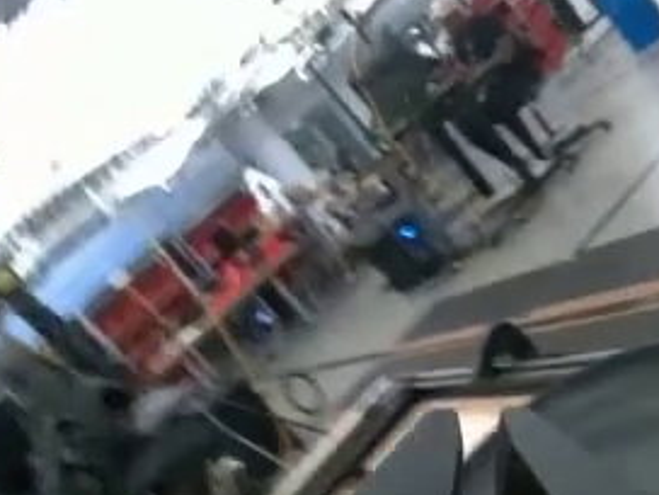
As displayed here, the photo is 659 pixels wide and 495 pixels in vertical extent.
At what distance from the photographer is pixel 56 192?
408.1 centimetres

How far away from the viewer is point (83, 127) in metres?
4.100

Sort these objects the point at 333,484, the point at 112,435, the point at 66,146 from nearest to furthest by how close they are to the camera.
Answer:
the point at 112,435 → the point at 333,484 → the point at 66,146

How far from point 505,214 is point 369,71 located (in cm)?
123.7

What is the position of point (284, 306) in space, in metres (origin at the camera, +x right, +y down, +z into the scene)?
(-0.234, 0.333, 4.350)

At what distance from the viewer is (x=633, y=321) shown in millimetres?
2669

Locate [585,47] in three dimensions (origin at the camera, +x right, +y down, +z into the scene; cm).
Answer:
(154.2, -119.7, 465.4)

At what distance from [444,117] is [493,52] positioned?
1.583 feet

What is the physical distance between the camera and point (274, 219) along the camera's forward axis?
4348 mm

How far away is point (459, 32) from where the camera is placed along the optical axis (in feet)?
14.804

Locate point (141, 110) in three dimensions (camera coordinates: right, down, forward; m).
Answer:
(-0.946, -0.692, 4.184)

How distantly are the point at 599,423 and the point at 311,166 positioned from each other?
395.1 centimetres

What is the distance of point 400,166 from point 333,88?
0.567 meters

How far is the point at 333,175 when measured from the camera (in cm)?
441.4

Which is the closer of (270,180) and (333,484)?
(333,484)

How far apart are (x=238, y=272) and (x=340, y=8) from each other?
1545 millimetres

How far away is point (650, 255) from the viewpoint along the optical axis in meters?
2.919

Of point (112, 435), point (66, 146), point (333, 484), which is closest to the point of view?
point (112, 435)

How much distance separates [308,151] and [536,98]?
1399 millimetres

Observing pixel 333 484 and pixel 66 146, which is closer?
pixel 333 484

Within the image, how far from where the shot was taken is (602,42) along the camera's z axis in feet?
15.335

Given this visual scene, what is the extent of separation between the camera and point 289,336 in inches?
171.02
